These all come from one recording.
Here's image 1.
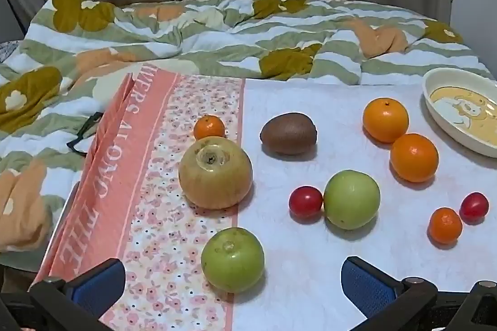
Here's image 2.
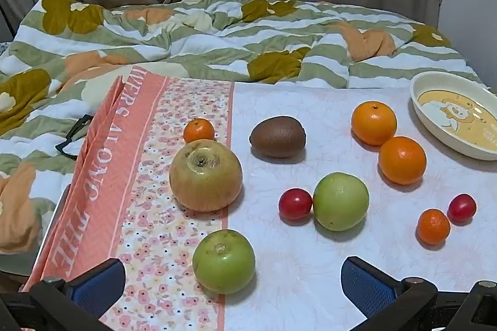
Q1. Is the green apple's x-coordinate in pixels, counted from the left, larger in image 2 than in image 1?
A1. yes

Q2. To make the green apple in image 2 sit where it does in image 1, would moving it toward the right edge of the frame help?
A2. no

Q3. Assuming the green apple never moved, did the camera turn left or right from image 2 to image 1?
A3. right

